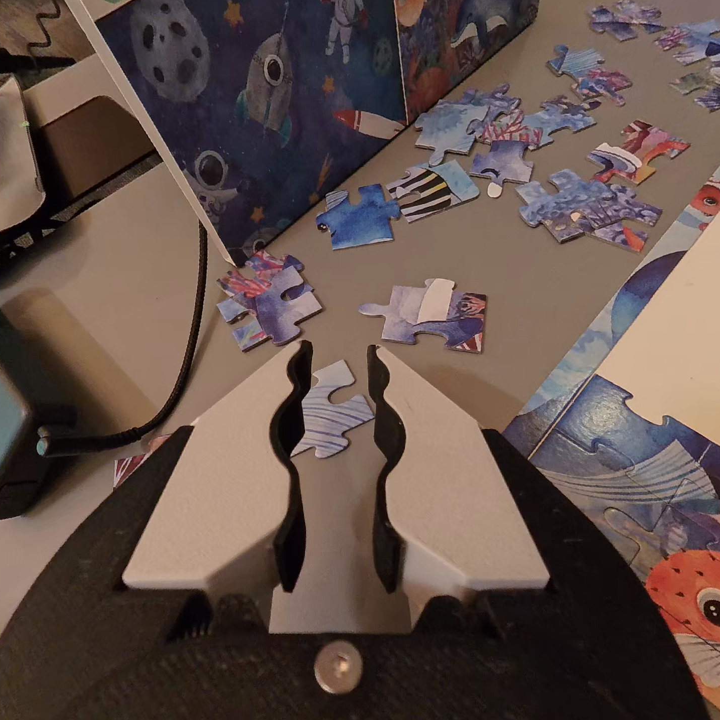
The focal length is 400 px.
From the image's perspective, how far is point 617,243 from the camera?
0.717ft

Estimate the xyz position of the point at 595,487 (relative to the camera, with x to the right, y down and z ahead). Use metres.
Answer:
(0.092, 0.051, 0.159)

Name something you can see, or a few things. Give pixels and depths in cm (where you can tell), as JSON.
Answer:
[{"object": "orange fish", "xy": [709, 608], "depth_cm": 13.6}, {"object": "puzzle board", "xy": [698, 326], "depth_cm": 19.1}, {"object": "black cable", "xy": [187, 352]}, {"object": "picture-covered puzzle box", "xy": [307, 92], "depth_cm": 21.5}]

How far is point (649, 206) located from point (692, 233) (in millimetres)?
25

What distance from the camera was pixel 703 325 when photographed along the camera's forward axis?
0.191 meters

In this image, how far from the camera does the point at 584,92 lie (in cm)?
28.1

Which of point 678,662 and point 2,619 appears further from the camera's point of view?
point 2,619

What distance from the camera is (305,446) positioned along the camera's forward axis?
17.5 cm

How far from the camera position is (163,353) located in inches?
8.12

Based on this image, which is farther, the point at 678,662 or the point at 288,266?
the point at 288,266

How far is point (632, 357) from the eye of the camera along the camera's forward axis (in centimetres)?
18.6

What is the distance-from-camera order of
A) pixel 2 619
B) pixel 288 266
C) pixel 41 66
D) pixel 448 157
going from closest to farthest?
1. pixel 2 619
2. pixel 288 266
3. pixel 448 157
4. pixel 41 66

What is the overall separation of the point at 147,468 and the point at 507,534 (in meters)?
0.072

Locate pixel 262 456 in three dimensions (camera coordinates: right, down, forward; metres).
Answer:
(-0.021, 0.021, 0.085)

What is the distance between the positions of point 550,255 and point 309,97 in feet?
0.485

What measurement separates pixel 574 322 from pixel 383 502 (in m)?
0.160

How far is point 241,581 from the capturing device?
6.2cm

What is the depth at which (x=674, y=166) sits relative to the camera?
9.51 inches
